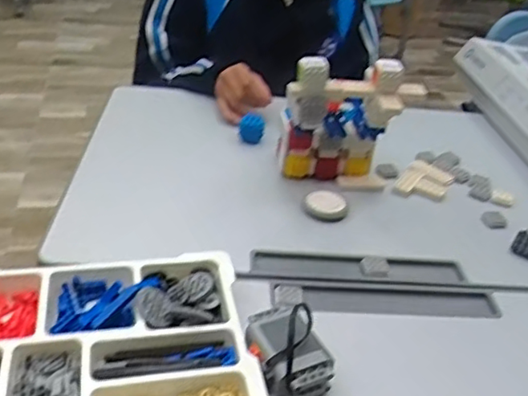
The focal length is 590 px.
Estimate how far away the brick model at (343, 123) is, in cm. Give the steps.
Endpoints: (286, 93), (426, 93)
Real size ≈ 18.2 cm
Size in the image = 426 − 286 = 140 px
Depth = focal length × real size ÷ size in the image = 590 × 18.2 ÷ 140 = 76.7 cm
